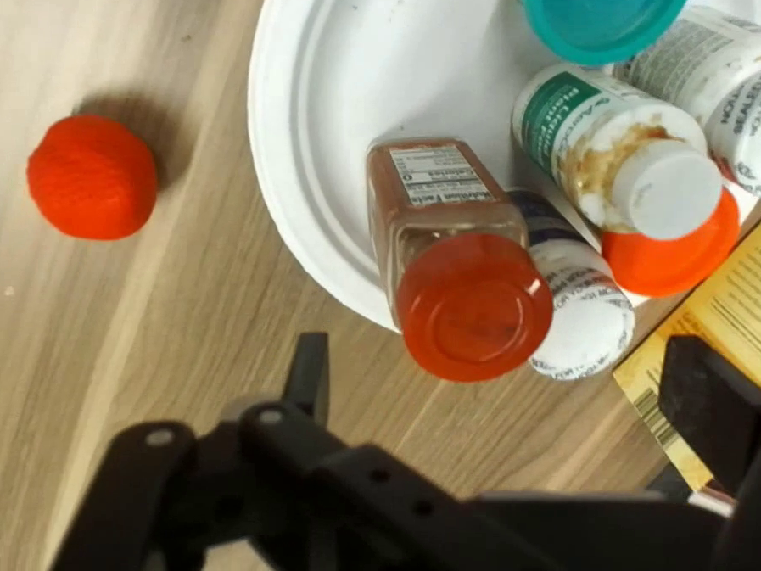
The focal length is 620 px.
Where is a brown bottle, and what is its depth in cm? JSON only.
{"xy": [466, 288], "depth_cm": 16.9}
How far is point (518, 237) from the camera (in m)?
0.188
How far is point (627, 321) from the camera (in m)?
0.211
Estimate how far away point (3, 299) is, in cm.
27.4
